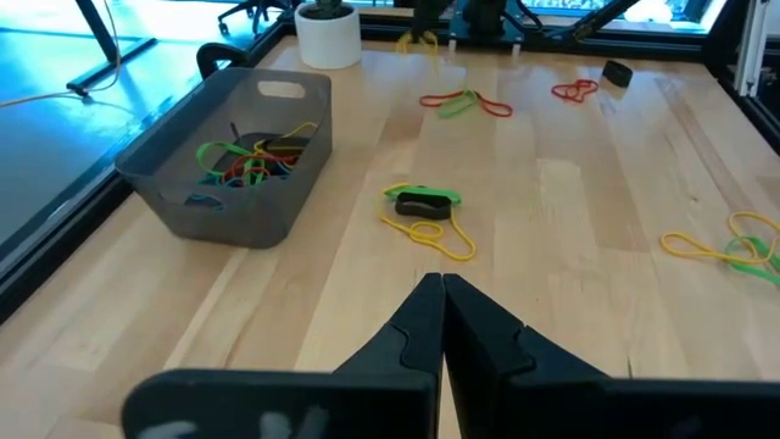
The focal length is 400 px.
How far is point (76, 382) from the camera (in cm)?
27.7
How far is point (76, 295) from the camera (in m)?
0.328
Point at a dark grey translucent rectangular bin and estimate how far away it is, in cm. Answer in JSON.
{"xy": [232, 114], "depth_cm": 46.8}
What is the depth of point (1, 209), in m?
1.685
